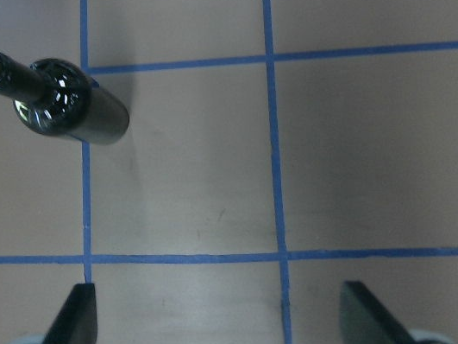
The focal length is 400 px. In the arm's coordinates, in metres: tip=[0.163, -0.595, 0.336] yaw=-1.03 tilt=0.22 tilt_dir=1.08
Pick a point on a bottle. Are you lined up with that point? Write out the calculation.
Bottle: pixel (58, 100)
Where the gripper would land: (225, 216)
Gap right in the picture ≈ -0.138 m
Gap up in the picture ≈ 0.112 m
Picture right, in the arm's axes = (cos(yaw), sin(yaw)) = (cos(-1.03), sin(-1.03)) = (0.515, -0.857)
Picture up, in the arm's axes = (-sin(yaw), cos(yaw)) = (0.857, 0.515)
Move = gap right × picture right + gap up × picture up = -0.138 × (0.515, -0.857) + 0.112 × (0.857, 0.515) = (0.025, 0.176) m
New position = tip + move = (0.163, -0.595) + (0.025, 0.176) = (0.188, -0.419) m
Length of the move = √(0.025² + 0.176²) = 0.178 m
Lined up (within 0.02 m)? 0.178 ≥ 0.02, so no
